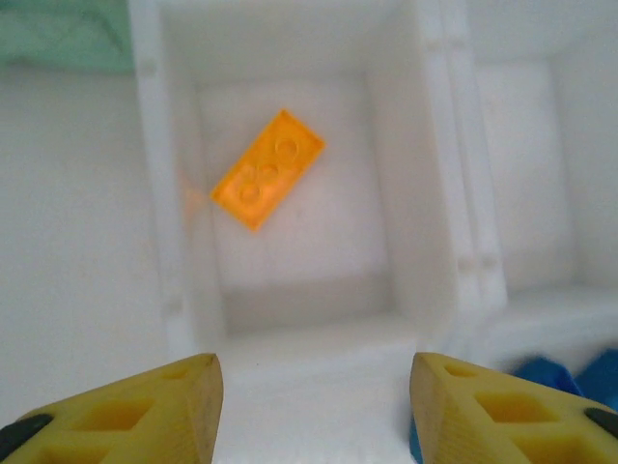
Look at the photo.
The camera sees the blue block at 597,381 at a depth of 22.2 cm.
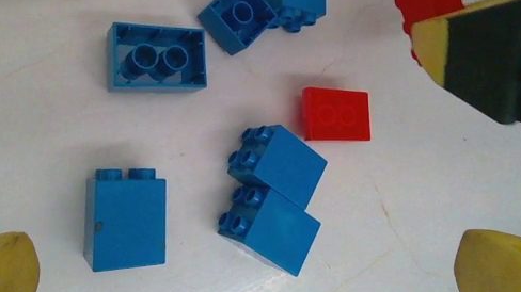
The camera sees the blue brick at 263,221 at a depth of 21.5 cm.
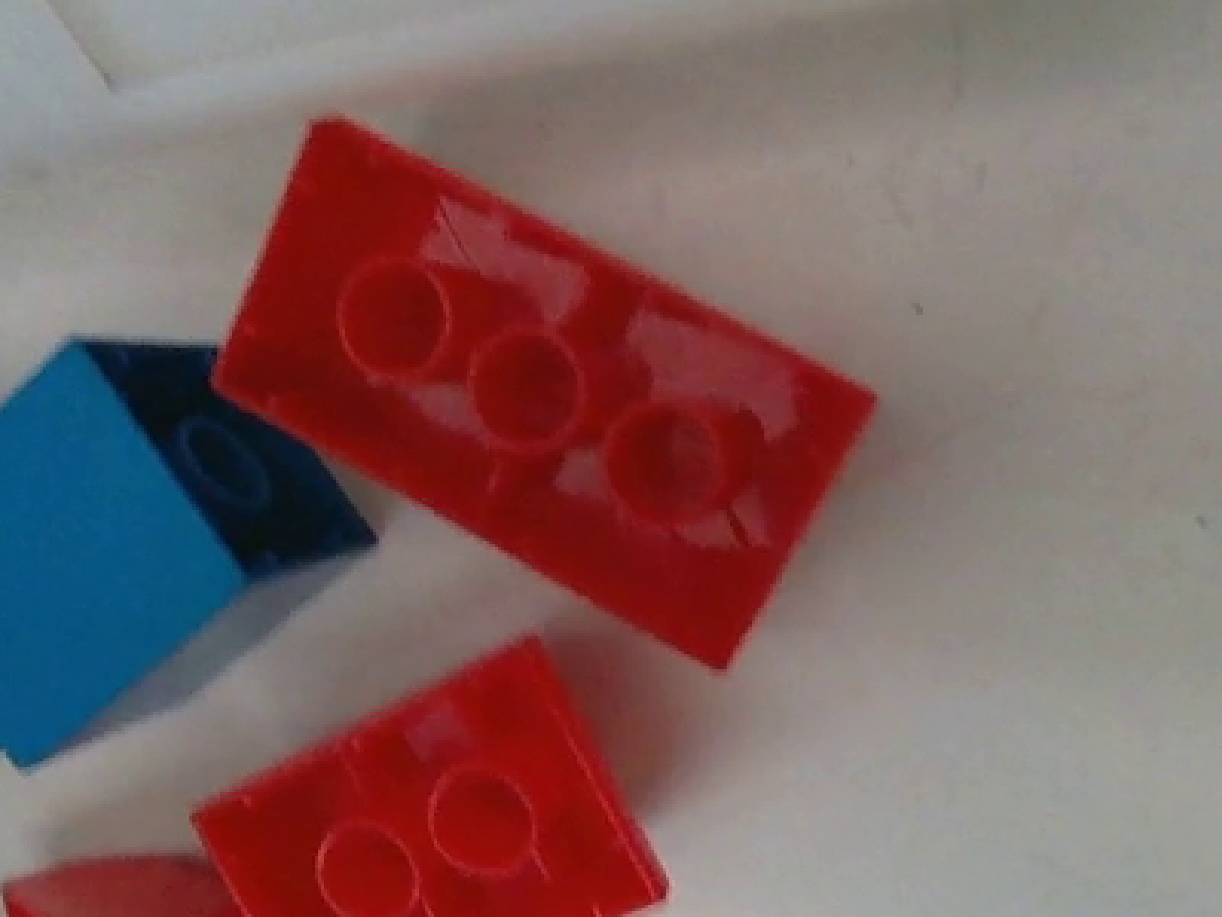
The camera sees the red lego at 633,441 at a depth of 12.0 cm.
